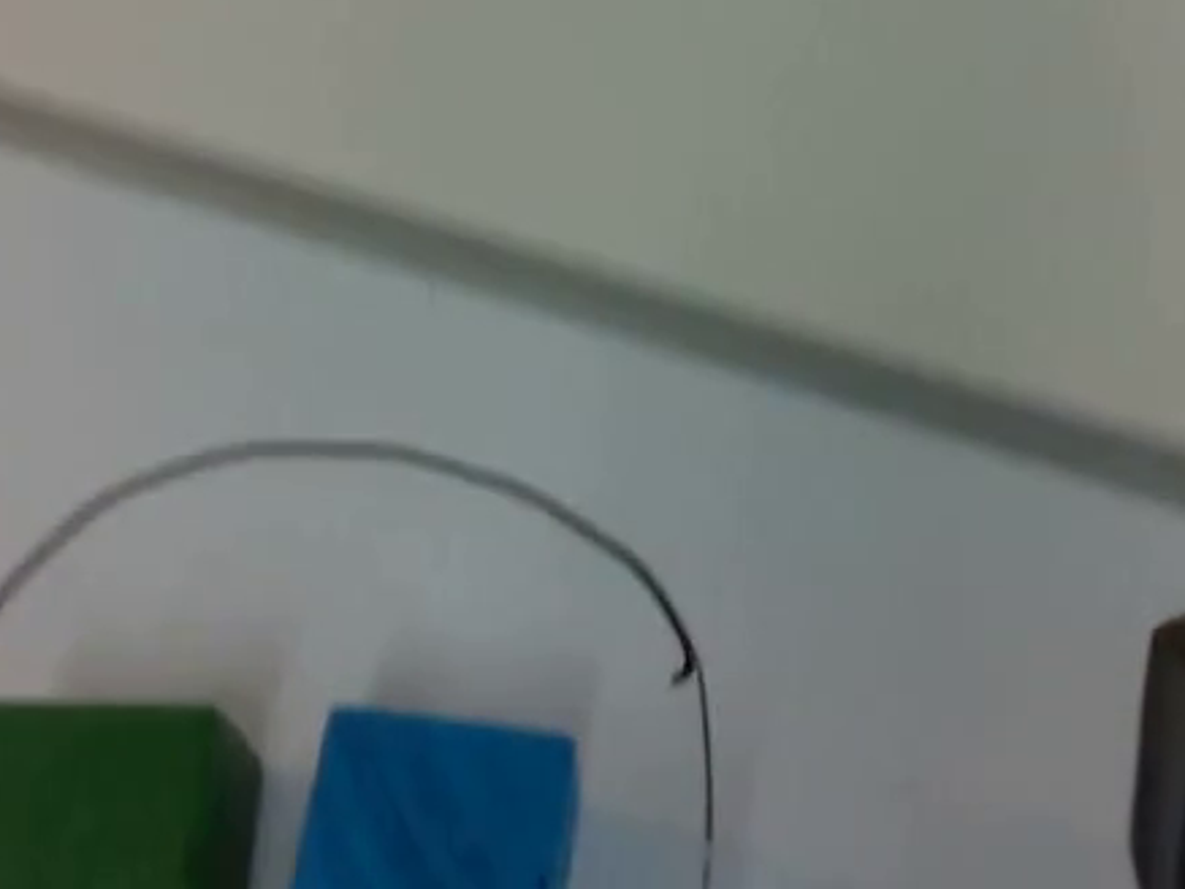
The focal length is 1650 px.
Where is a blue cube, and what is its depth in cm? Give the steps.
Pixel: (424, 800)
Endpoints: (310, 798), (576, 798)
Apparent size = 576 - 310 = 266 px
Actual size ≈ 5.1 cm
Depth = focal length × actual size / apparent size = 1650 × 5.1 / 266 = 31.6 cm
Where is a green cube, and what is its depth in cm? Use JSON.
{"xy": [79, 795], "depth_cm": 31.9}
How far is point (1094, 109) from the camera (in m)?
0.46
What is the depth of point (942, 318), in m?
0.43
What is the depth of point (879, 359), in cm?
42.3
